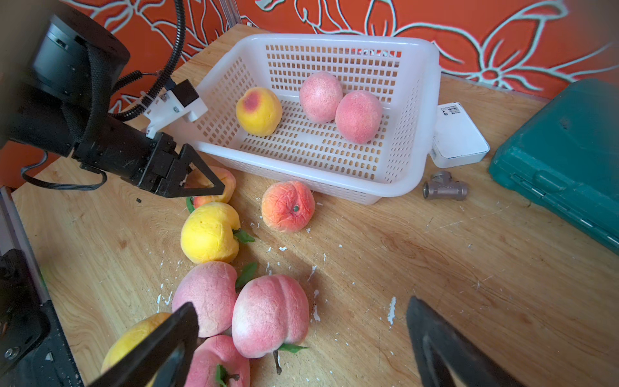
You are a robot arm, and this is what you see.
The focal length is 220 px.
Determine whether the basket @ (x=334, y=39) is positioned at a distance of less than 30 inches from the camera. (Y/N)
Y
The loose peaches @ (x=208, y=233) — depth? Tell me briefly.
About 10.6 inches.
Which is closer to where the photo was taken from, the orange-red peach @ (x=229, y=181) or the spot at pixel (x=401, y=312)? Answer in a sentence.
The closer one is the spot at pixel (x=401, y=312).
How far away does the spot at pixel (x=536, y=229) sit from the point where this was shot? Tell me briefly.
Roughly 10.7 inches.
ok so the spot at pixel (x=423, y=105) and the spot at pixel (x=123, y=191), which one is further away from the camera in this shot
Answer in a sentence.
The spot at pixel (x=123, y=191) lies farther out.
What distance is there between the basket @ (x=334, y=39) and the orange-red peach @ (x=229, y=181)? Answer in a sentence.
I get 11.2 inches.
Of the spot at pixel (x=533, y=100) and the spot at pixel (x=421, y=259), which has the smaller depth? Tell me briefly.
Looks like the spot at pixel (x=421, y=259).
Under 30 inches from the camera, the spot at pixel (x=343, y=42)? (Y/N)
Y
